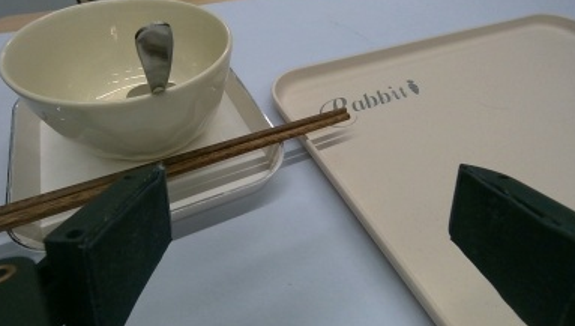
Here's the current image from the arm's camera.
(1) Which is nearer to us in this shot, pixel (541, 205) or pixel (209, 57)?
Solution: pixel (541, 205)
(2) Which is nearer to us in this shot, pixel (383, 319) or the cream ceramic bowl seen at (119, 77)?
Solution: pixel (383, 319)
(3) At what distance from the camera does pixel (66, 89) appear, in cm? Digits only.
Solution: 20.1
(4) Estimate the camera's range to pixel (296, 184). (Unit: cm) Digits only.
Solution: 20.6
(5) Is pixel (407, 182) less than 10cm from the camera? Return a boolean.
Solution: False
